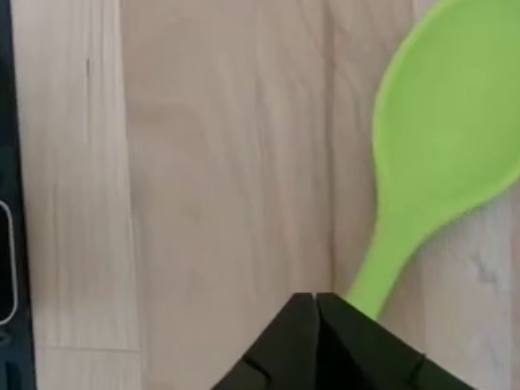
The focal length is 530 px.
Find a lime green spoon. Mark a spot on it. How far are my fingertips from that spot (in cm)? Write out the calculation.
Where the fingertips would meet: pixel (311, 315), depth ≈ 10.9 cm
Lime green spoon: pixel (470, 91), depth ≈ 14.1 cm
Forward = object depth − fingertip depth = 14.1 − 10.9 = 3.2 cm
Right of the fingertips ≈ 4.6 cm
Down from the fingertips ≈ -5.4 cm
Total distance = √(forward² + right² + down²) = √(3.2² + 4.6² + (-5.4)²) = 7.8 cm
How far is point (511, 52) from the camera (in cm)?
13.8
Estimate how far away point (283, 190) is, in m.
0.168
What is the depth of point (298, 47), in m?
0.163
